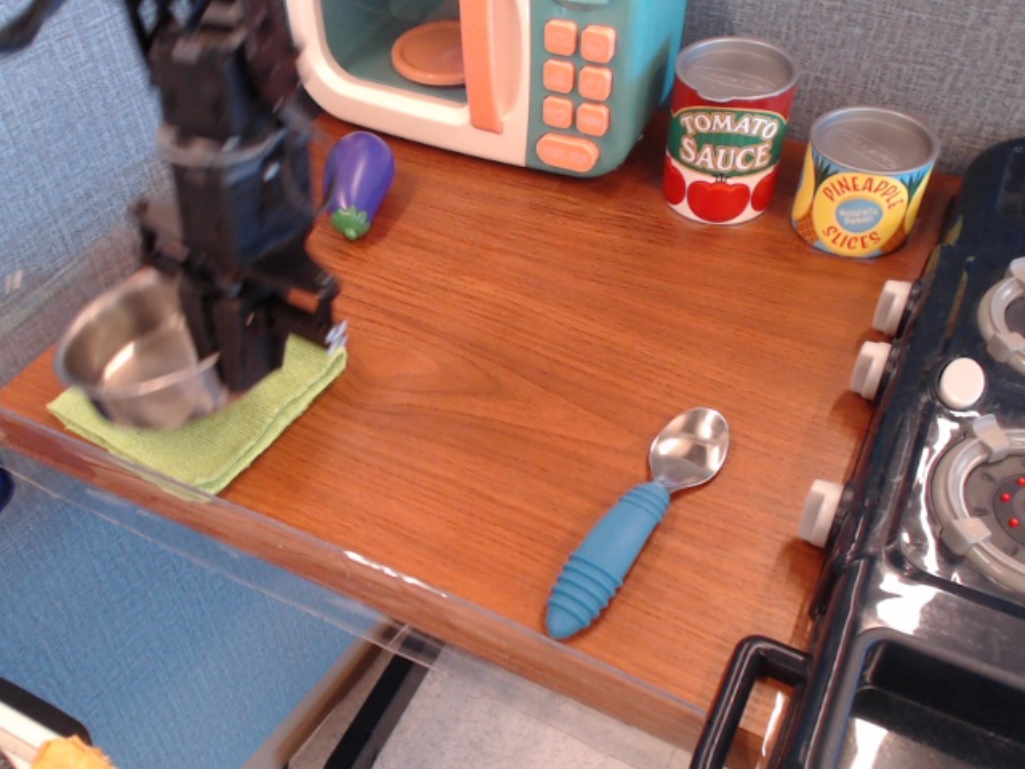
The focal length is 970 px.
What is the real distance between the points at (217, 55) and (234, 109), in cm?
1.8
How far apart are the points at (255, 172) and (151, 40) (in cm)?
5.4
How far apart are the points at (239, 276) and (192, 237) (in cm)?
2.6
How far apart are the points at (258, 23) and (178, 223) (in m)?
0.10
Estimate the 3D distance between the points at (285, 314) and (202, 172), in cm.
6.0
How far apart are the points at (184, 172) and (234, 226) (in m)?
0.03
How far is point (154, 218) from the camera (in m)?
0.38
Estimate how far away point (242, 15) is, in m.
0.34
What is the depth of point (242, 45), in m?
0.32
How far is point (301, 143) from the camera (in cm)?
36.4
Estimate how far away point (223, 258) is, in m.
0.36
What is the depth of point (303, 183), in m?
0.38
